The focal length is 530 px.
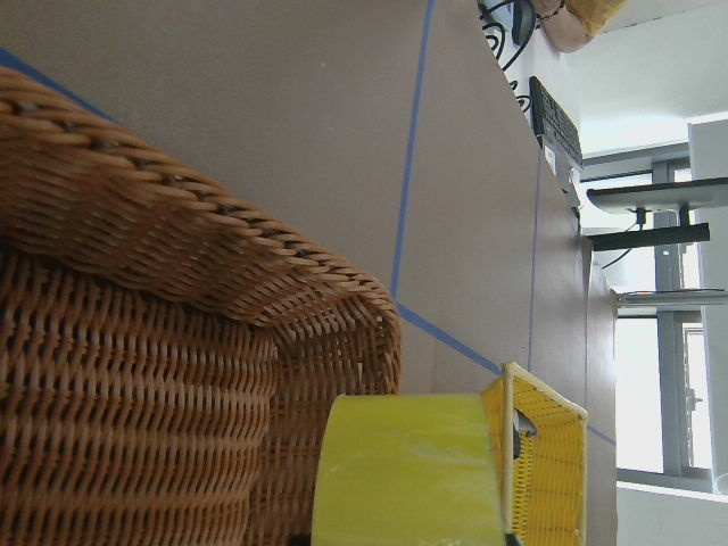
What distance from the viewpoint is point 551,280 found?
0.886m

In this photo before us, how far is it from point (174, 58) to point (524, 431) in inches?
20.13

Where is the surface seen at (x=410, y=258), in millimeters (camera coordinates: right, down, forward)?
(41, -15, 467)

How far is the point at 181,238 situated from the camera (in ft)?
0.676

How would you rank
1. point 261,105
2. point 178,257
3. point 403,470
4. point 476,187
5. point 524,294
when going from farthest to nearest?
point 524,294 → point 476,187 → point 261,105 → point 178,257 → point 403,470

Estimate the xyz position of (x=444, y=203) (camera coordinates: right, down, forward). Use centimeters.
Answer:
(8.1, -7.3, 53.5)

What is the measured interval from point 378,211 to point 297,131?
10.6 centimetres

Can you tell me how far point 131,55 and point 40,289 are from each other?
119 mm

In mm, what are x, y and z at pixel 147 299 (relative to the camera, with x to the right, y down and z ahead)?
(-95, 11, 232)

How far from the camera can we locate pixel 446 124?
1.808ft

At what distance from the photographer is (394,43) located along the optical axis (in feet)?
1.522

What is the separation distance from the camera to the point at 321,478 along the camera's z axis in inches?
5.84

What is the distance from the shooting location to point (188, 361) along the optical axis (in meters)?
0.249

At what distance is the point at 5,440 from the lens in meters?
0.184

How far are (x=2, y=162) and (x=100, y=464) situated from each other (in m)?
0.122

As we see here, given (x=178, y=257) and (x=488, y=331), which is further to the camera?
(x=488, y=331)

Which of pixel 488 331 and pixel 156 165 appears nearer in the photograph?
pixel 156 165

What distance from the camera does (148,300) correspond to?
9.17 inches

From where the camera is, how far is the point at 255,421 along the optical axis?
11.00 inches

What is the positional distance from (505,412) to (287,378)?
24.9cm

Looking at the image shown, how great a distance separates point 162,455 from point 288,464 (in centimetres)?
7.3

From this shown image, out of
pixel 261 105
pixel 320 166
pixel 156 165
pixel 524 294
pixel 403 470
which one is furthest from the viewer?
pixel 524 294
